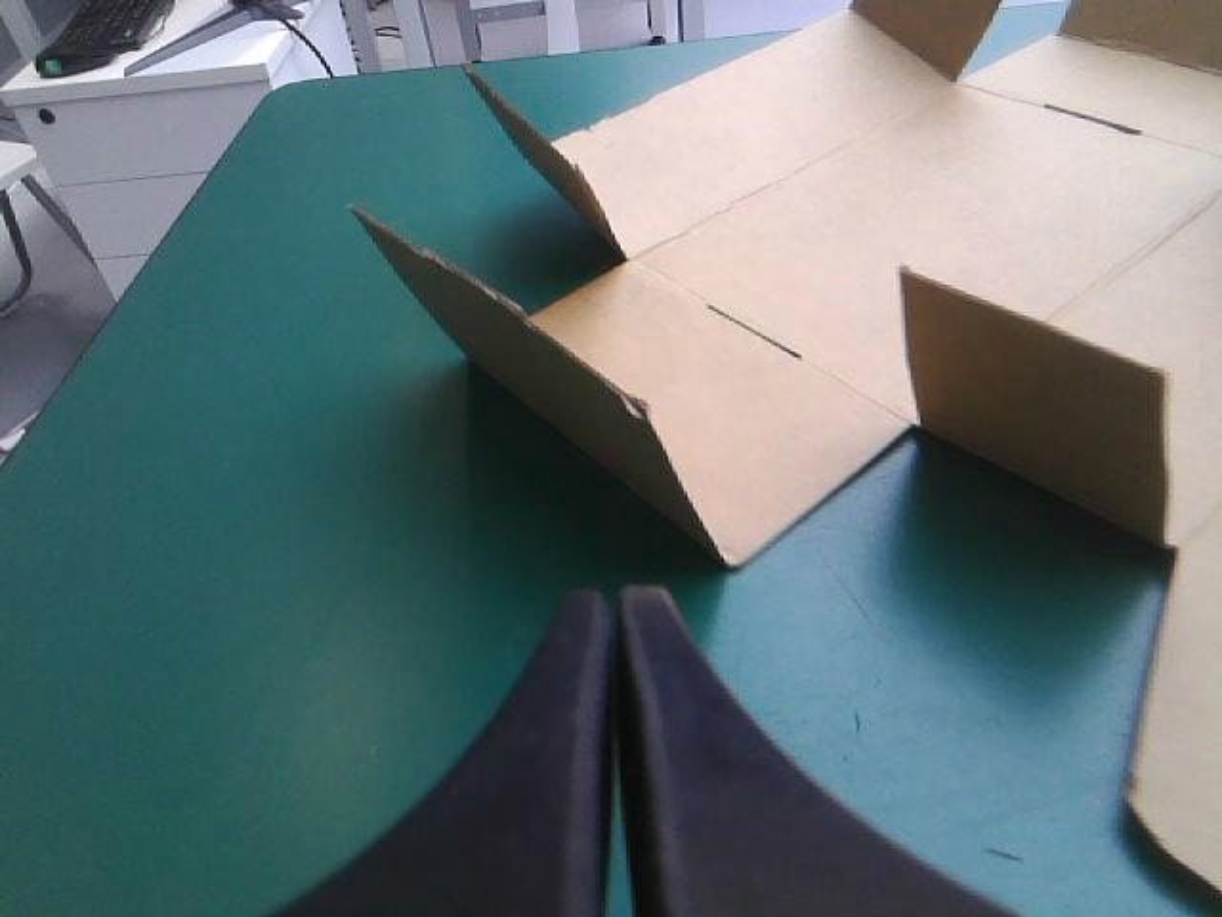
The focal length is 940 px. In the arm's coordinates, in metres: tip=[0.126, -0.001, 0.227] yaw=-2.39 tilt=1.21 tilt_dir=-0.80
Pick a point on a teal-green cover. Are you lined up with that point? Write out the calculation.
Teal-green cover: at (289, 575)
Going straight down, the gripper lands: below the picture
Error right in the picture ~ -0.131 m
Error up in the picture ~ 0.160 m
Picture right, in the arm's axes = (cos(yaw), sin(yaw)) = (cos(-2.39), sin(-2.39)) = (-0.731, -0.683)
Picture up, in the arm's axes = (-sin(yaw), cos(yaw)) = (0.683, -0.731)
Move = error right * picture right + error up * picture up = -0.131 * (-0.731, -0.683) + 0.160 * (0.683, -0.731) = (0.205, -0.027) m
New position = tip + move = (0.126, -0.001) + (0.205, -0.027) = (0.331, -0.028) m
Distance to move = sqrt(0.205**2 + (-0.027)**2) = 0.207 m
Lined up (within 0.02 m)? 0.207 >= 0.02, so no
